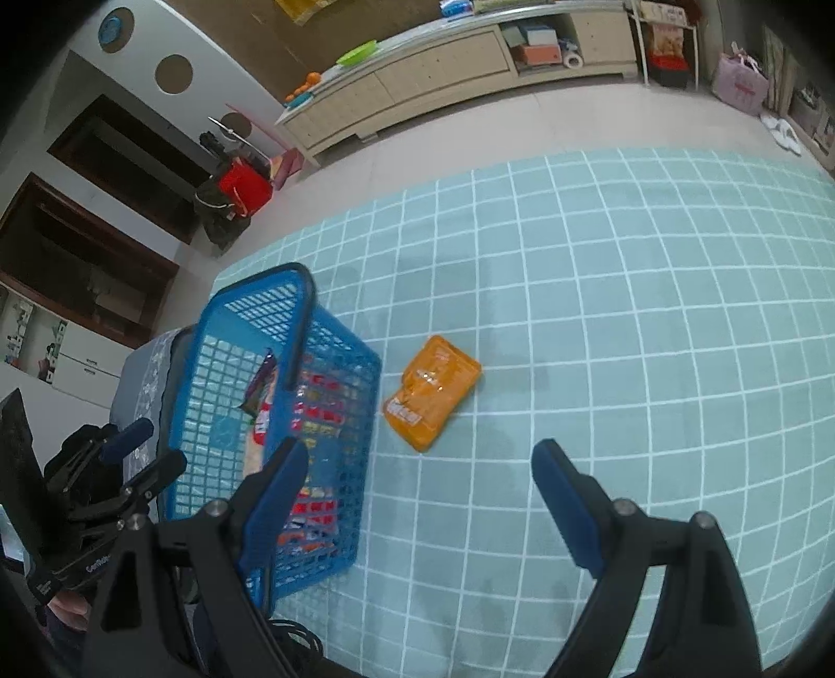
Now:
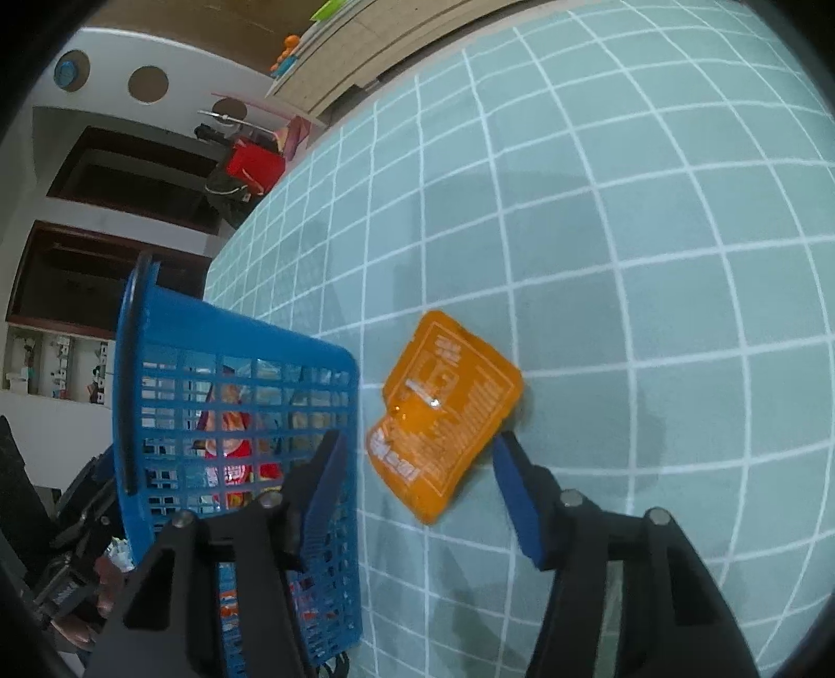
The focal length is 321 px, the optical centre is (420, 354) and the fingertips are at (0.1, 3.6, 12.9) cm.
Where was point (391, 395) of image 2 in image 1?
[406, 378]
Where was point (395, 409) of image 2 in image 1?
[410, 384]
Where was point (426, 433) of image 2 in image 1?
[427, 396]
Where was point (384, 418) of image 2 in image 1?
[400, 390]
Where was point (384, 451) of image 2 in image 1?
[398, 409]
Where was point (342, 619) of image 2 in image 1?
[340, 549]
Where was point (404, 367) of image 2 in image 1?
[416, 363]
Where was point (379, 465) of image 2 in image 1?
[392, 418]
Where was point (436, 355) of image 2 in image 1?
[435, 357]
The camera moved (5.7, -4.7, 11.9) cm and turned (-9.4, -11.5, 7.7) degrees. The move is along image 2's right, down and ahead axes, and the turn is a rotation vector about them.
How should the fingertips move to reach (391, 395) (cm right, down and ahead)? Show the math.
In image 1: (406, 378)
Lens distortion: small
With the camera's turn undone = (406, 378) rotated by (9.4, 11.5, -7.7) degrees = (471, 322)
Parallax in x = 471 − 391 = 80 px
Pixels from centre = 471 − 420 = 51 px
Depth = (focal length × move right − pixels from centre × move ahead) / parallax = (321 × 5.7 − 51 × 11.9) / 80 = (1829.7 − 606.9) / 80 = 1222.8 / 80 = 15.3 cm
Right of the camera = (x − centre x) × depth / focal length = (391 − 420) × 15.3 / 321 = -1.4 cm
Down from the camera = (y − centre y) × depth / focal length = (395 − 354) × 15.3 / 321 = 2.0 cm
From the fingertips = (right, down, depth) − fingertips = (-1.4, 2.0, 15.3) − (0.1, 3.6, 12.9) = (-1.5, -1.6, 2.4) cm
Would the fingertips close on that exact spot? no
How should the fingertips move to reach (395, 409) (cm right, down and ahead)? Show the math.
In image 1: (410, 384)
Lens distortion: small
With the camera's turn undone = (410, 384) rotated by (9.4, 11.5, -7.7) degrees = (475, 328)
Parallax in y = 328 − 409 = -81 px
Pixels from centre = 328 − 354 = -26 px
Depth = (focal length × move down − pixels from centre × move ahead) / parallax = (321 × (-4.7) − (-26) × 11.9) / (-81) = (-1508.7 − (-309.4)) / (-81) = -1199.3 / (-81) = 14.8 cm
Right of the camera = (x − centre x) × depth / focal length = (395 − 420) × 14.8 / 321 = -1.2 cm
Down from the camera = (y − centre y) × depth / focal length = (409 − 354) × 14.8 / 321 = 2.5 cm
From the fingertips = (right, down, depth) − fingertips = (-1.2, 2.5, 14.8) − (0.1, 3.6, 12.9) = (-1.3, -1.1, 1.9) cm
Would the fingertips close on that exact spot? no
